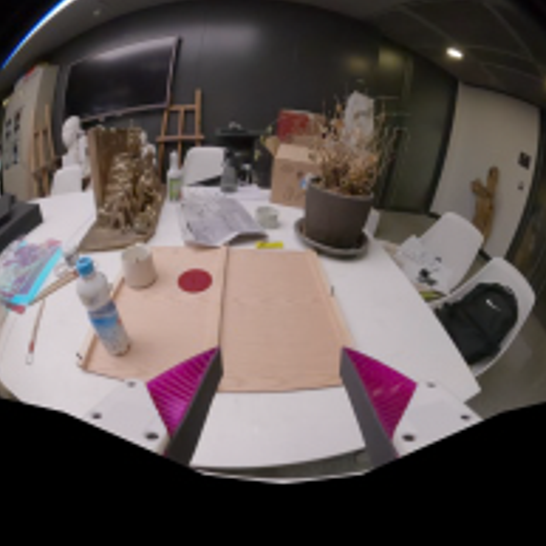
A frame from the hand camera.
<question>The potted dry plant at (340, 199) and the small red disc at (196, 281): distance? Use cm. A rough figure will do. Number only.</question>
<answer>47</answer>
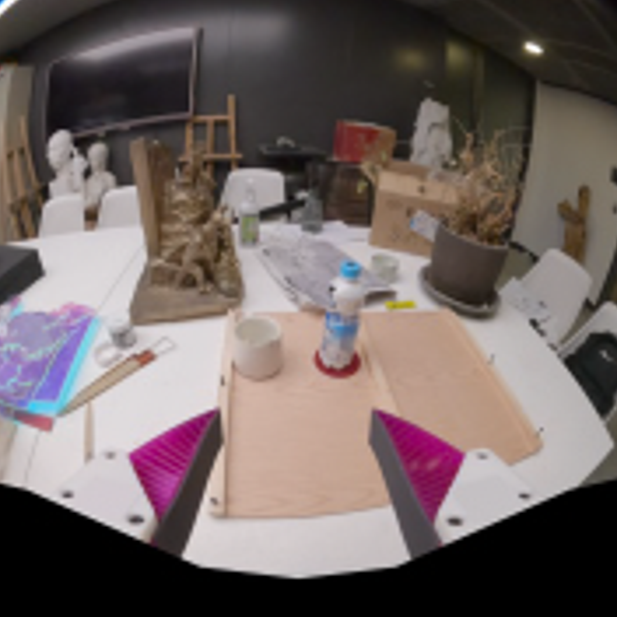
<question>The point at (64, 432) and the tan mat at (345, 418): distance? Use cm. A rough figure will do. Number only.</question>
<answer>49</answer>
